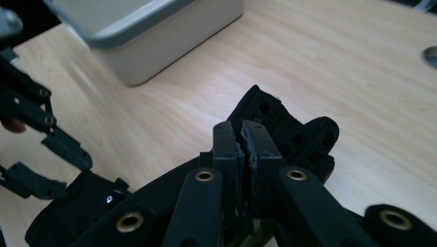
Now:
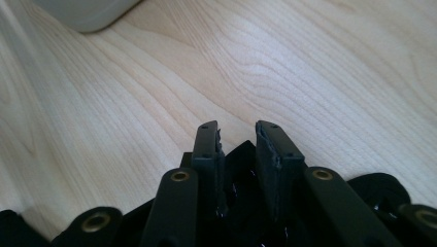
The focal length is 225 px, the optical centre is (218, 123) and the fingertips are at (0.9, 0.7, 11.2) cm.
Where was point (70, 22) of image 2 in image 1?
[127, 79]
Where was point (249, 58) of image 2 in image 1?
[218, 90]
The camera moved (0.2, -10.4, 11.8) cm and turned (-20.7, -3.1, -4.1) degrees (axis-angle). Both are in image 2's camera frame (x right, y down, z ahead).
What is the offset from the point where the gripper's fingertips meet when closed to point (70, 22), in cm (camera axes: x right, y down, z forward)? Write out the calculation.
Same point in image 1: (127, 79)
Lens distortion: small
Without the rotation = (127, 79) rotated by (20.7, 3.1, 4.1) degrees = (135, -22)
Parallax in x = 135 - 70 = 65 px
Pixels from centre = 135 - 218 = -83 px
Depth = (focal length × move right - pixels from centre × move ahead) / parallax = (225 × 0.2 - (-83) × 11.8) / 65 = (45 - (-979.4)) / 65 = 1024.4 / 65 = 15.8 cm
Right of the camera ≈ -10.5 cm
Down from the camera ≈ -7.2 cm
Offset = (right, down, depth) - fingertips = (-10.5, -7.2, 15.8) - (0.9, 0.7, 11.2) = (-11.4, -7.9, 4.6) cm
Would the fingertips close on that exact spot? no
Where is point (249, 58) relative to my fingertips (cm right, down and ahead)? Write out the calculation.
Same point in image 1: (218, 90)
Lens distortion: small
Without the rotation = (218, 90) rotated by (20.7, 3.1, 4.1) degrees = (237, -1)
Parallax in y = -1 - 58 = -59 px
Pixels from centre = -1 - 123 = -124 px
Depth = (focal length × move down - pixels from centre × move ahead) / parallax = (225 × (-10.4) - (-124) × 11.8) / (-59) = (-2340 - (-1463.2)) / (-59) = -876.8 / (-59) = 14.9 cm
Right of the camera = (x - centre x) × depth / focal length = (249 - 218) × 14.9 / 225 = 2.1 cm
Down from the camera = (y - centre y) × depth / focal length = (58 - 123) × 14.9 / 225 = -4.3 cm
Offset = (right, down, depth) - fingertips = (2.1, -4.3, 14.9) - (0.9, 0.7, 11.2) = (1.2, -5.0, 3.7) cm
Would the fingertips close on that exact spot? no
